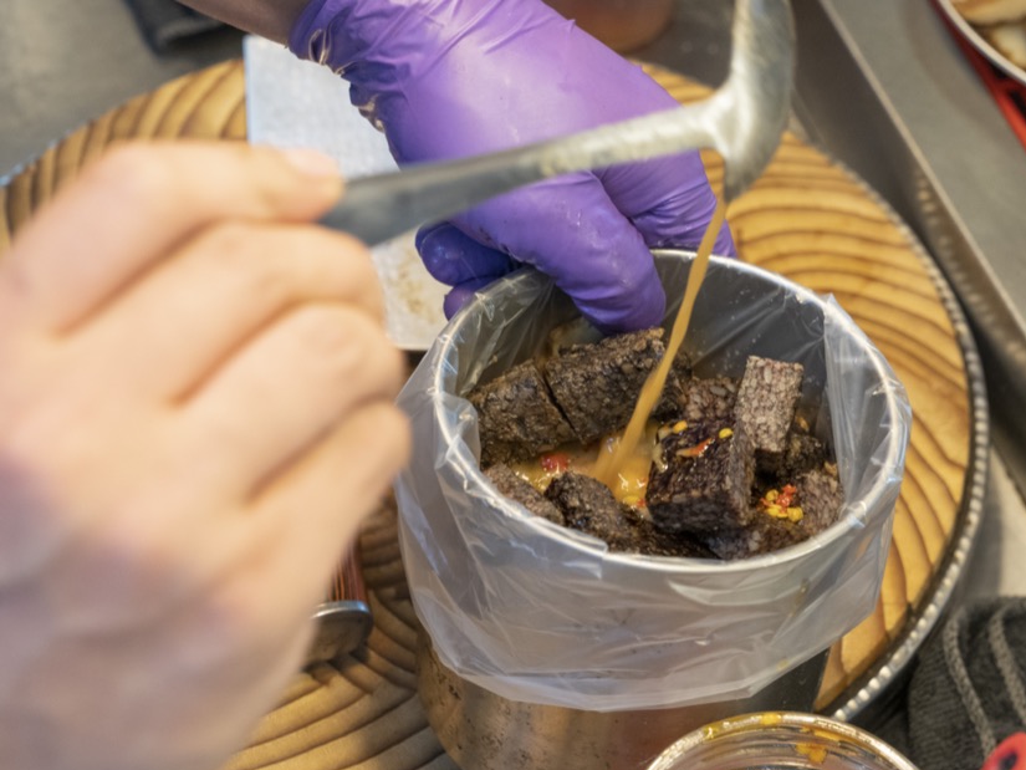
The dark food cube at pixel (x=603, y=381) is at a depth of 55.9 centimetres.
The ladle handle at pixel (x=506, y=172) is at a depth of 42.7 centimetres.
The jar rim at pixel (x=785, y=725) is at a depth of 50.0 centimetres.
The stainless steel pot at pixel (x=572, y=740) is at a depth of 52.8 centimetres.
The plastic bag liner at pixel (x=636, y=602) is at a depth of 48.4 centimetres.
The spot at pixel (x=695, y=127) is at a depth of 48.1 centimetres.
